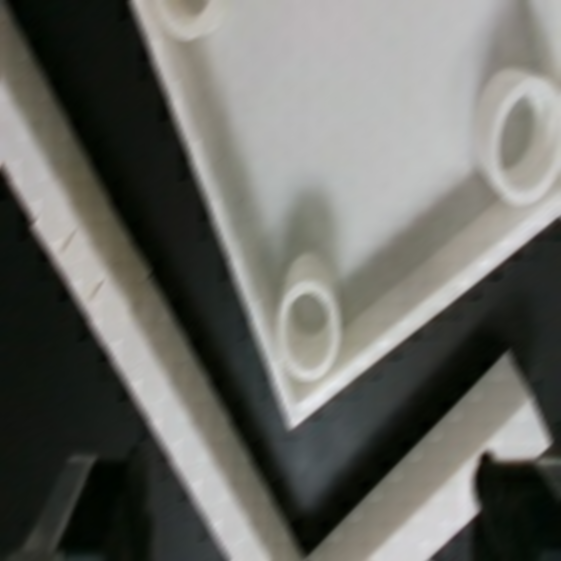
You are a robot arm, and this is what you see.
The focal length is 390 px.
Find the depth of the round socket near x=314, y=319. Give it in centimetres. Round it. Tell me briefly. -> Close to 23 cm.
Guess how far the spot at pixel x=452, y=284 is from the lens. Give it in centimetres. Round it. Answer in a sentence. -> I'd say 19 cm.
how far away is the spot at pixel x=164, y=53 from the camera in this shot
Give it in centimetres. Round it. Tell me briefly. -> 18 cm from the camera.
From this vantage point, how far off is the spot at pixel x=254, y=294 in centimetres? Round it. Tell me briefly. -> Depth: 20 cm.
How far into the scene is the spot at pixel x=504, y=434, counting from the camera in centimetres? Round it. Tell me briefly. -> Around 21 cm.
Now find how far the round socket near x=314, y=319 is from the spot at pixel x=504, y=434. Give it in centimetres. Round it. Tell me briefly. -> Approximately 11 cm.
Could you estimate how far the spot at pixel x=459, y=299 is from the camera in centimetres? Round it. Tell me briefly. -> Maybe 22 cm.
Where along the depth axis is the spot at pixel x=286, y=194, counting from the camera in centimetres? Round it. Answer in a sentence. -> The depth is 22 cm.
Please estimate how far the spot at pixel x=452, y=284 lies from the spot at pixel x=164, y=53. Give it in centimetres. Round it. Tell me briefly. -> Approximately 15 cm.
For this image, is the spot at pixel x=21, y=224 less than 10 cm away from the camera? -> No
